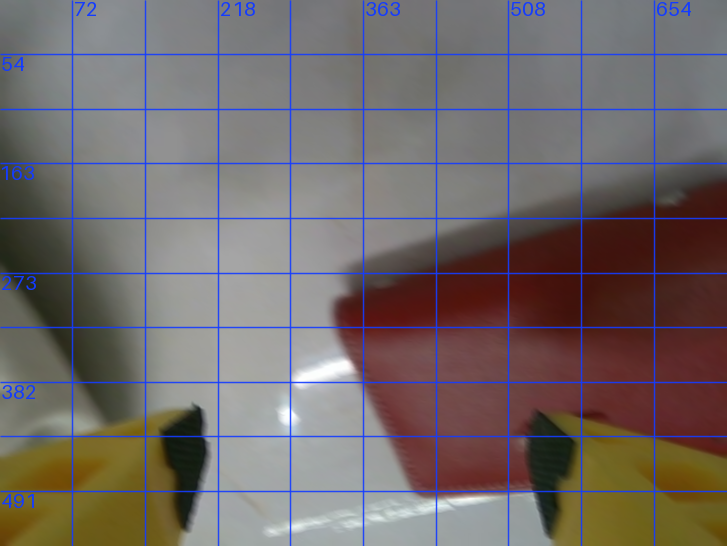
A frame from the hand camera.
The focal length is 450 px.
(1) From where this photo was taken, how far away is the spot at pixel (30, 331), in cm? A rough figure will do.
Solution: It's about 15 centimetres away.
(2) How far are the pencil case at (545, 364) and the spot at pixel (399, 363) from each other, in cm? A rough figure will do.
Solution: Roughly 4 centimetres in a straight line.
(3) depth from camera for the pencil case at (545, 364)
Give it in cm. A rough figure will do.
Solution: Its depth is about 11 centimetres.
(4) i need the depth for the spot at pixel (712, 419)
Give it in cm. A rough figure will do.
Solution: It's roughly 11 centimetres from the lens.
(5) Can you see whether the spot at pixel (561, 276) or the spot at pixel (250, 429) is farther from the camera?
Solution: It's the spot at pixel (250, 429).
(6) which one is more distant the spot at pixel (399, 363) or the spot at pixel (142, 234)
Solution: Looks like the spot at pixel (142, 234).
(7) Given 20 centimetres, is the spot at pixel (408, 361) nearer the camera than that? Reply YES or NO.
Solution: YES.
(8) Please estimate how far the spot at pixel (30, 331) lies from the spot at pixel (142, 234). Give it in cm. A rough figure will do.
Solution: My estimate is 5 centimetres.
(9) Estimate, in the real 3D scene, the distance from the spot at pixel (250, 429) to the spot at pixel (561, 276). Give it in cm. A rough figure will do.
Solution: Close to 13 centimetres.
